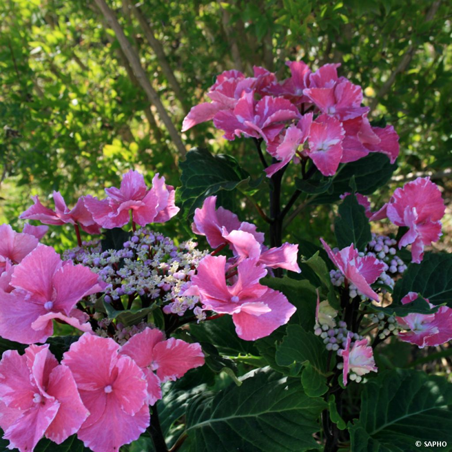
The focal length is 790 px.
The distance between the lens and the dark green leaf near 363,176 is 25.4 in.
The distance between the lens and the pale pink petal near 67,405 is 16.0 in.
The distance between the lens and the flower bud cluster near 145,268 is 18.3 in.
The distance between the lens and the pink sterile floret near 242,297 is 17.1 in.
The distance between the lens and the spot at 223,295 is 17.1 in.
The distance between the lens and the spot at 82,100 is 32.0 in.
